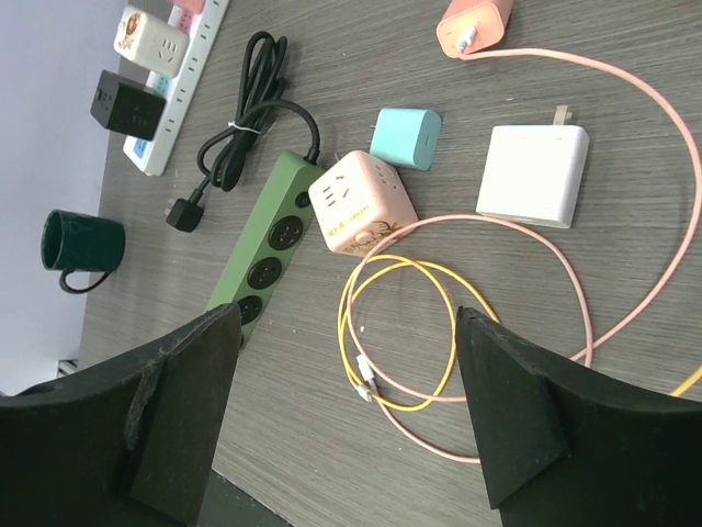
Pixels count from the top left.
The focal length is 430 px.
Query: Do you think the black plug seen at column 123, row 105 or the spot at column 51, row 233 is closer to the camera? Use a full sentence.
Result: Looking at the black plug seen at column 123, row 105 and the spot at column 51, row 233, the camera sits closer to the black plug seen at column 123, row 105.
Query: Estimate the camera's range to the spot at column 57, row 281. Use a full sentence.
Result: The spot at column 57, row 281 sits 74.4 cm from the camera.
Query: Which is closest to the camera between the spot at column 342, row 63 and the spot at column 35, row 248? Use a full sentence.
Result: The nearer to the camera, of the spot at column 342, row 63 and the spot at column 35, row 248, is the spot at column 342, row 63.
